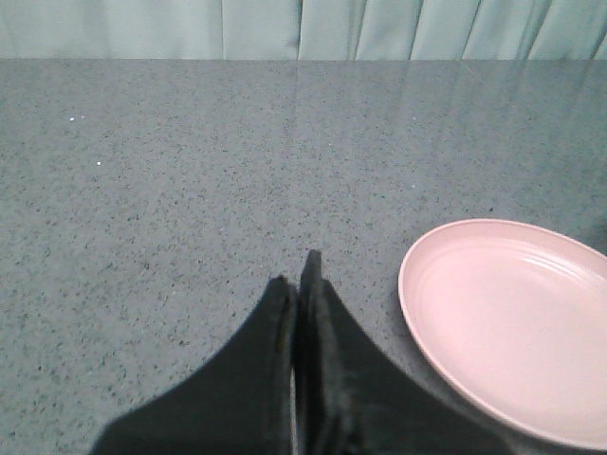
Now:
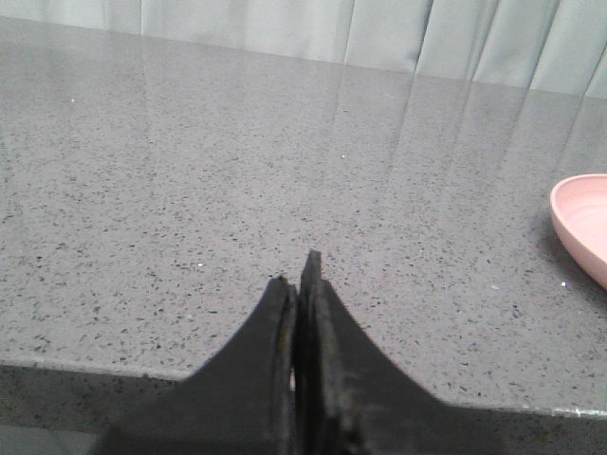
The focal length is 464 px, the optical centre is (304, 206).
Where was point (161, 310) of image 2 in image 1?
out of view
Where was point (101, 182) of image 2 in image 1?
out of view
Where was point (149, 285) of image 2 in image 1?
out of view
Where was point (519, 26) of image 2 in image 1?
[393, 0]
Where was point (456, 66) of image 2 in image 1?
[338, 48]
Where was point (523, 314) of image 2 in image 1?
hidden
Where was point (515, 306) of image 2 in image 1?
hidden
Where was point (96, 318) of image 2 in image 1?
out of view
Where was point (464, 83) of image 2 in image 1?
[347, 67]
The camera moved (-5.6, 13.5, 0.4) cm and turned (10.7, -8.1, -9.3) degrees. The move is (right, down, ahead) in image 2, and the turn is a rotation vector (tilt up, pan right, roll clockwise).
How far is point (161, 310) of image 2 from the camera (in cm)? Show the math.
Same point in image 1: out of view, so can't triangulate
Depth ≈ 21.0 cm
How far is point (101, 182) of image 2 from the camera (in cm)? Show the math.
Same point in image 1: out of view, so can't triangulate
Depth ≈ 30.7 cm
